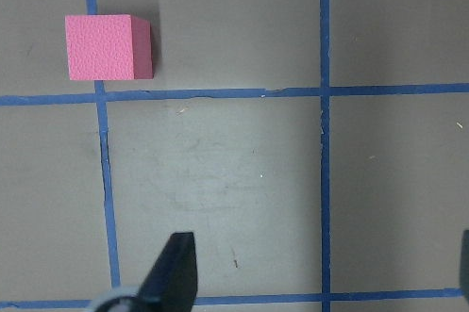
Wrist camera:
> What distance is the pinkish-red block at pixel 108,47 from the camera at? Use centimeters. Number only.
40.5
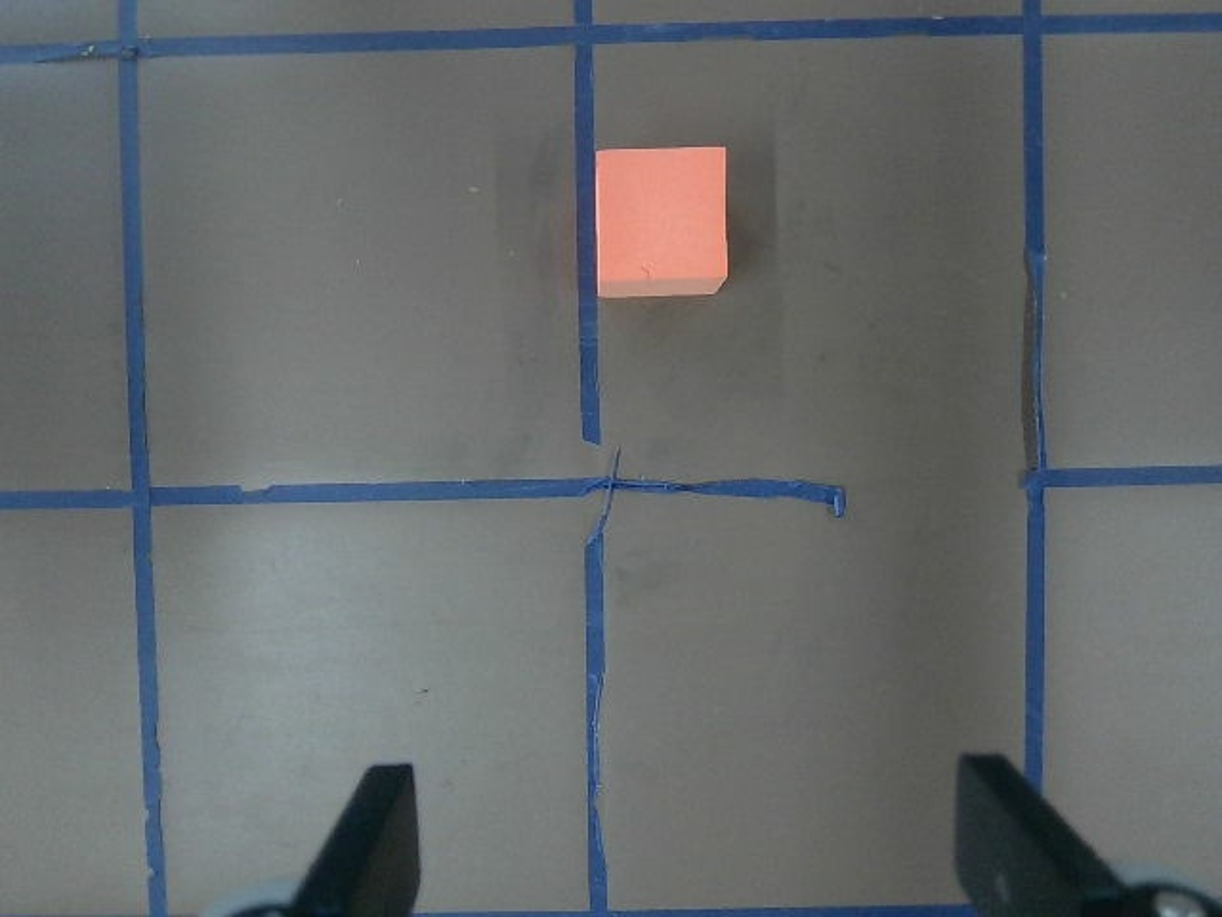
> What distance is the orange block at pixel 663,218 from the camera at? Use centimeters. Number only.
41.4
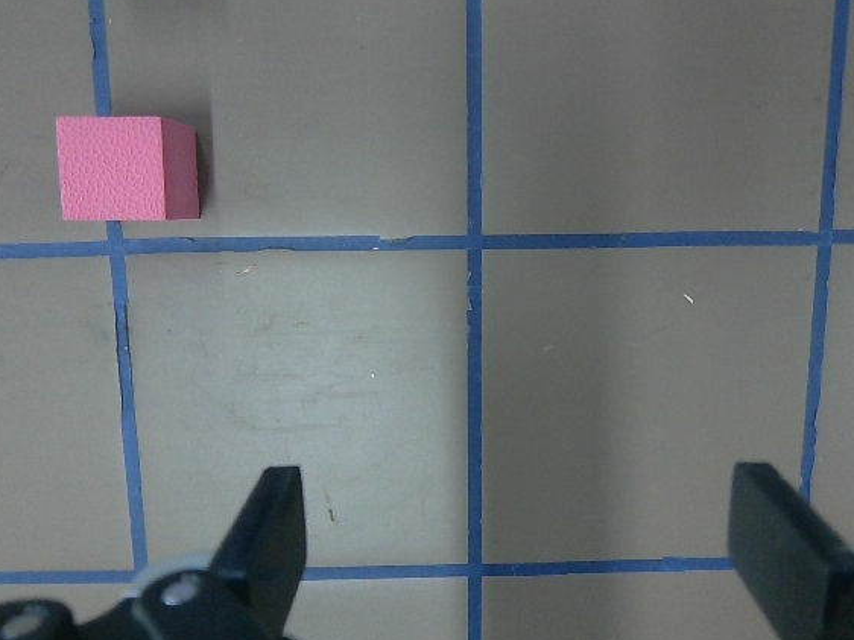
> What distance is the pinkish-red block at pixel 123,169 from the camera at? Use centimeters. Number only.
40.9
